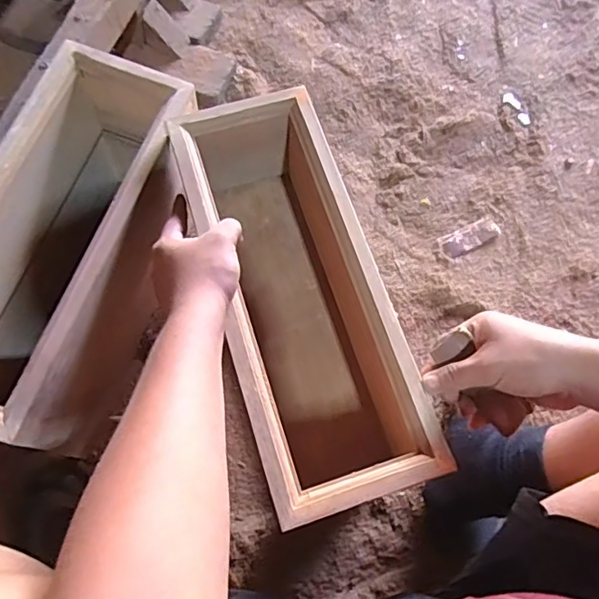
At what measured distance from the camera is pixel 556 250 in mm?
814

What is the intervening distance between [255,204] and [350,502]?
0.351m

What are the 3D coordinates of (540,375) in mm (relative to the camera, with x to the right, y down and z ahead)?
(178, 56, 404)

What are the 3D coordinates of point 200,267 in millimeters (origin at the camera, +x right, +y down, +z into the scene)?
(-80, -26, 445)

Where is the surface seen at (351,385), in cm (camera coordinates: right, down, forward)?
(5.5, 9.0, 57.3)

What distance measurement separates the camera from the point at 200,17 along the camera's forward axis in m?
0.841

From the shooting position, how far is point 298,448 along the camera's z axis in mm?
556

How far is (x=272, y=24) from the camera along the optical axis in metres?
0.886

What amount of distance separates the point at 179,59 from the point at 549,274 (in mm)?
631

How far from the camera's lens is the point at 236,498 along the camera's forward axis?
65.7 cm

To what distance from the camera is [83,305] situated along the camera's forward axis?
497 mm

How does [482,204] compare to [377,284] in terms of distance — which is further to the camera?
[482,204]

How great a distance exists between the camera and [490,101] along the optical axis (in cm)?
88.6

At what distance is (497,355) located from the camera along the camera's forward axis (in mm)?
421

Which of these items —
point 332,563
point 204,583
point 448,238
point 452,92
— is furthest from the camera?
point 452,92

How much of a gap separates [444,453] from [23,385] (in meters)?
0.354

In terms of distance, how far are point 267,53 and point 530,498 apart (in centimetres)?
73.6

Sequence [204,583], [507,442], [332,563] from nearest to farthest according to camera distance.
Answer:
1. [204,583]
2. [507,442]
3. [332,563]

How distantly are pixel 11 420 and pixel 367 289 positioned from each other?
320 mm

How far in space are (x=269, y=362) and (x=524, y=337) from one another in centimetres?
26.5

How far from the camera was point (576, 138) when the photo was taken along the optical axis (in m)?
0.877

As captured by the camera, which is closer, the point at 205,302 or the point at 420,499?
the point at 205,302
